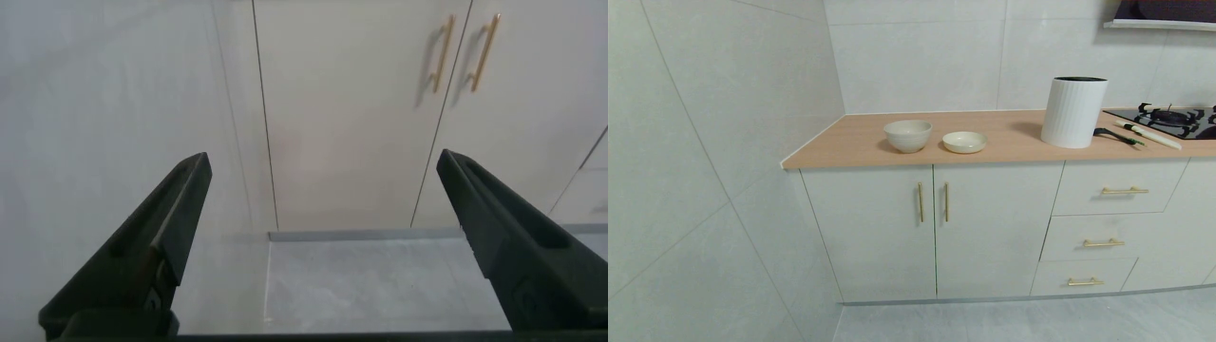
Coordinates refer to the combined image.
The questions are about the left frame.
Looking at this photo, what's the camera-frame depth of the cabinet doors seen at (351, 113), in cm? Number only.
67.6
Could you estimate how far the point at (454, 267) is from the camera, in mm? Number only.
911
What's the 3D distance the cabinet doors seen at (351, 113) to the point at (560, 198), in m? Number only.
0.674
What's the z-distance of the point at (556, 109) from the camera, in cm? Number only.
68.6
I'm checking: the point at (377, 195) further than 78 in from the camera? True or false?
False.
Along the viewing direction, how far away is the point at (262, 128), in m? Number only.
0.682
